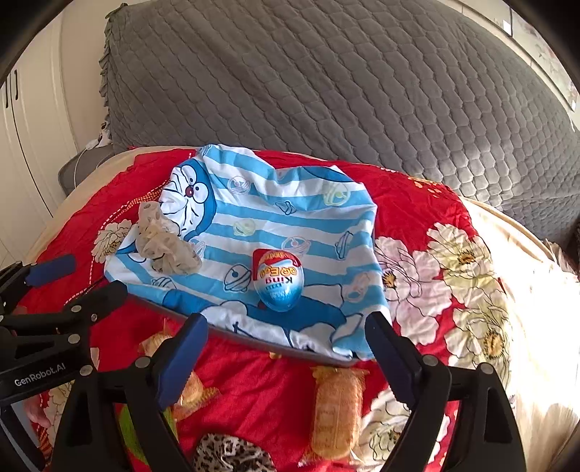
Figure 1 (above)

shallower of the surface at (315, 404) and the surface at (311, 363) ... surface at (315, 404)
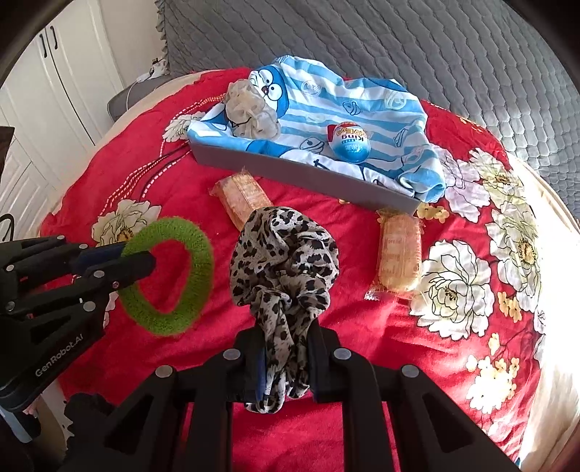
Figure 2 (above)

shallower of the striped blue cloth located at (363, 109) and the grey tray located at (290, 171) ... grey tray
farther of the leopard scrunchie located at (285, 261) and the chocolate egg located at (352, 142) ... chocolate egg
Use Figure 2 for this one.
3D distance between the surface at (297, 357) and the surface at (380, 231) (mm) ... 165
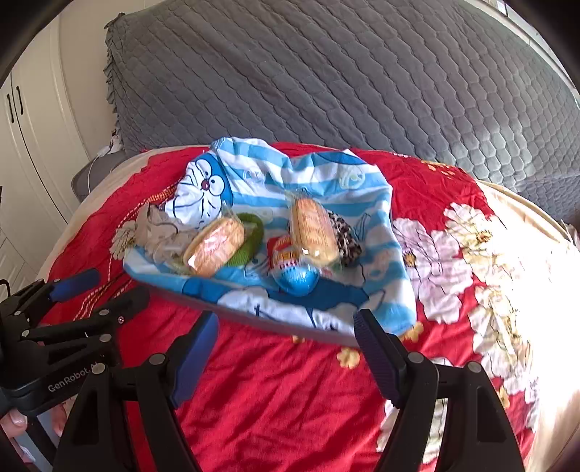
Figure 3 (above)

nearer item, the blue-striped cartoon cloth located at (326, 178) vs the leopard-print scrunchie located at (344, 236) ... leopard-print scrunchie
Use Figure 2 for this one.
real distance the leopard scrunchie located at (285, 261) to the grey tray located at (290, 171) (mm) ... 148
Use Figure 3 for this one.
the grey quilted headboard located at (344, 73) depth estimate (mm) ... 377
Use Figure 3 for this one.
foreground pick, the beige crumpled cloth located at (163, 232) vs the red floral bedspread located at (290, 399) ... red floral bedspread
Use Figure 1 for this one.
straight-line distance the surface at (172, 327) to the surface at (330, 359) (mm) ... 154
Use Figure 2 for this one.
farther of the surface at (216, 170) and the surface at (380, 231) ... surface at (216, 170)
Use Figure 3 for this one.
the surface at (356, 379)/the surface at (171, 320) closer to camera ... surface at (356, 379)
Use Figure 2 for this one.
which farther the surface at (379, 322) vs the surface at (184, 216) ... surface at (184, 216)
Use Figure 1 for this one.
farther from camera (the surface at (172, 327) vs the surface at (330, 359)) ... surface at (172, 327)
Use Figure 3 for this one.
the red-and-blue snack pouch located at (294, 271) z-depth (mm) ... 209
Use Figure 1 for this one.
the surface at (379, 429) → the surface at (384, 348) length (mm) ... 145
